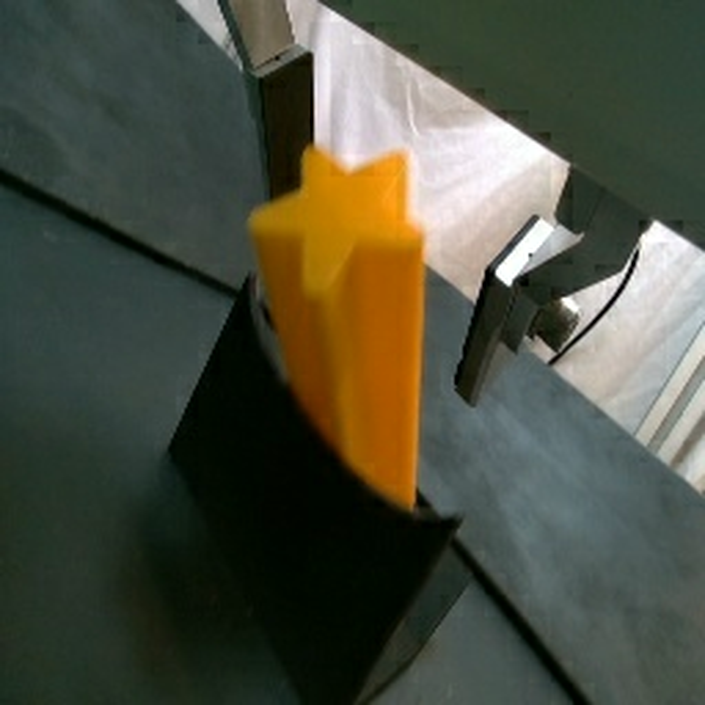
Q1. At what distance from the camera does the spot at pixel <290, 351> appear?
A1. Somewhere near 14.9cm.

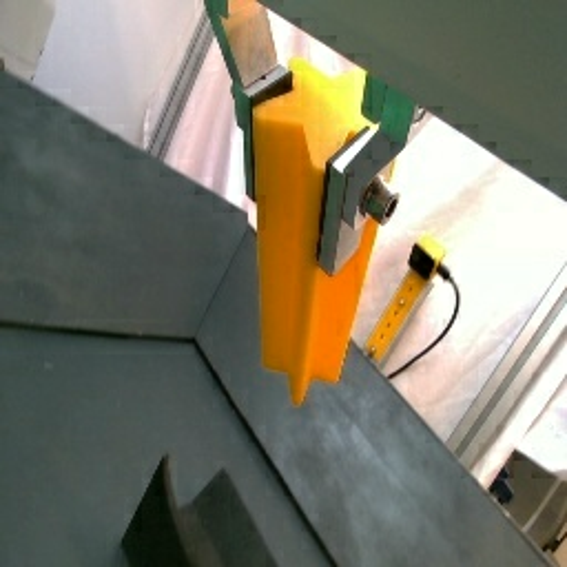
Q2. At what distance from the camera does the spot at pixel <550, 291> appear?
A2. Somewhere near 51.5cm.

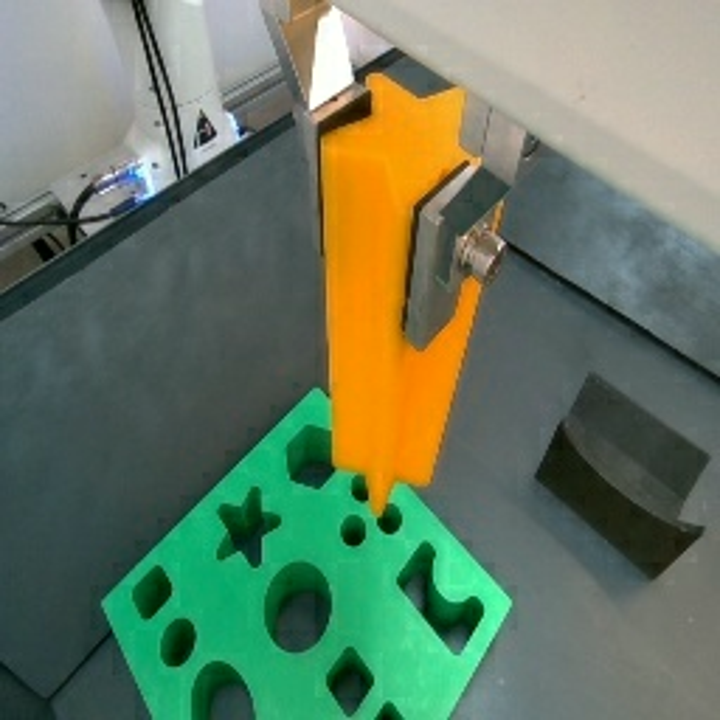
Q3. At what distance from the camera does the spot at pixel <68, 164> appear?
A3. Somewhere near 76.0cm.

